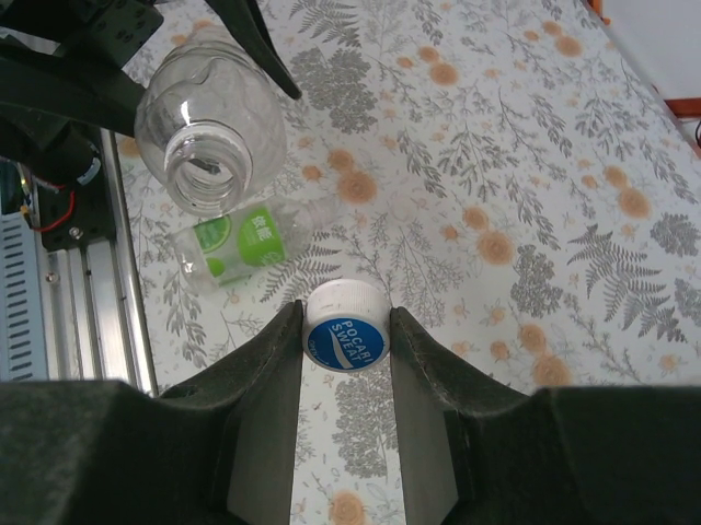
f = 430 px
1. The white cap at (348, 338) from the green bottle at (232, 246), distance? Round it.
Roughly 0.29 m
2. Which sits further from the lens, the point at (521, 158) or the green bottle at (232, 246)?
The point at (521, 158)
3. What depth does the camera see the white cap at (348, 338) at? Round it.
Roughly 0.14 m
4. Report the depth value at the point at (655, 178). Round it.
Roughly 0.54 m
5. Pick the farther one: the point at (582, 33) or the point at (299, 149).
The point at (582, 33)
